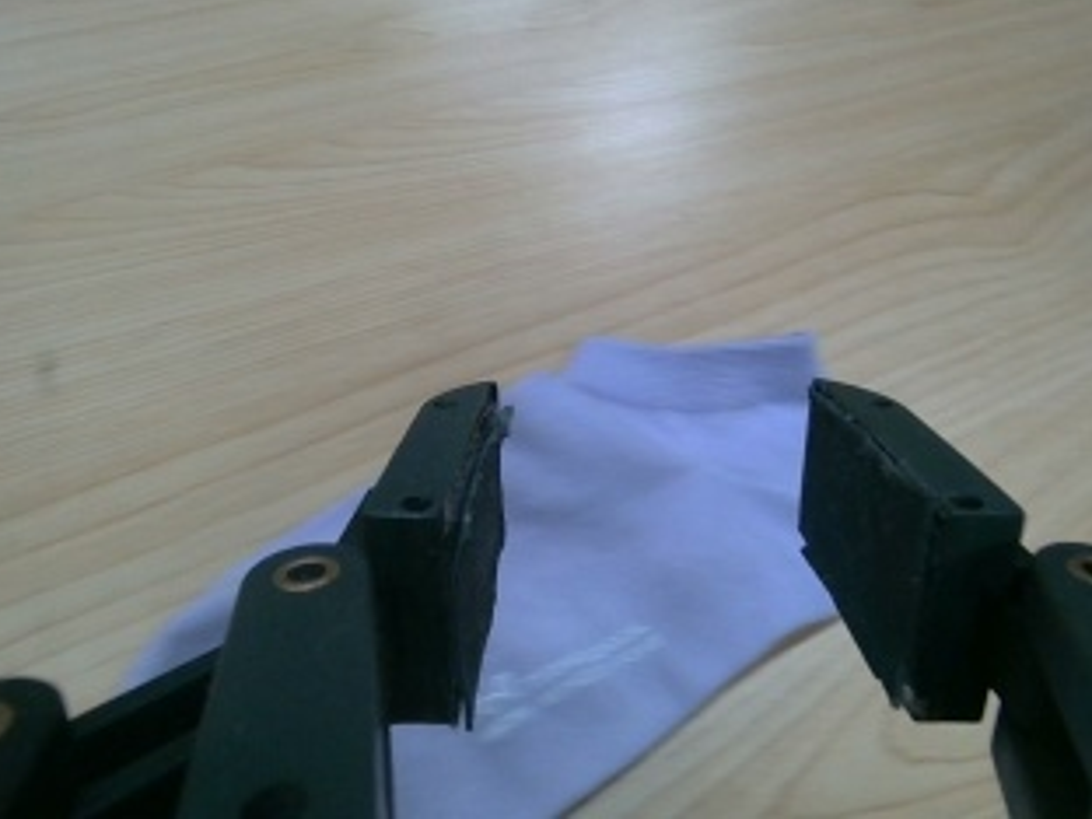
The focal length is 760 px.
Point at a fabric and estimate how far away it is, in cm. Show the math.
Position in the image: (659, 586)
Edge pixels: (606, 340), (614, 771)
Apparent span = √((614 - 606)² + (771 - 340)²) = 431 px
Real span ≈ 10.2 cm
Distance = focal length × real span / apparent span = 760 × 10.2 / 431 = 18.0 cm
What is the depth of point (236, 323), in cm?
20.8
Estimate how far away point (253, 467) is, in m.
0.183
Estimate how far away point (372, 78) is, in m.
0.277
